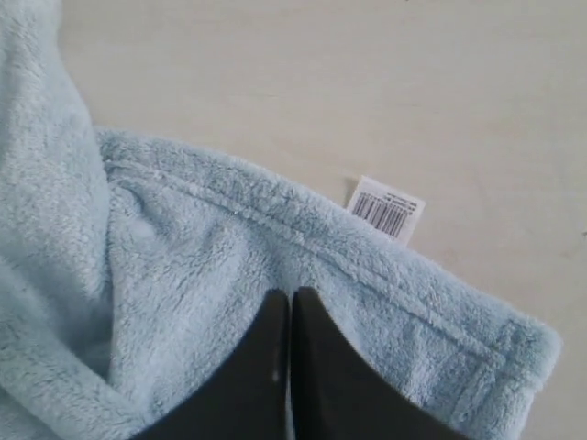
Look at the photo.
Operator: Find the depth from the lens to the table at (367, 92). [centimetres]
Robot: 22
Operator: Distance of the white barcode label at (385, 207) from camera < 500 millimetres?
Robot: yes
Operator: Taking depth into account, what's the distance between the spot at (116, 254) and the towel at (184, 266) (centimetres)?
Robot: 3
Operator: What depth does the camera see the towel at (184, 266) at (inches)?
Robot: 8
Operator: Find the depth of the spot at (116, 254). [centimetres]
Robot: 19
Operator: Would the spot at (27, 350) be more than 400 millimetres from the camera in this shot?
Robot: no
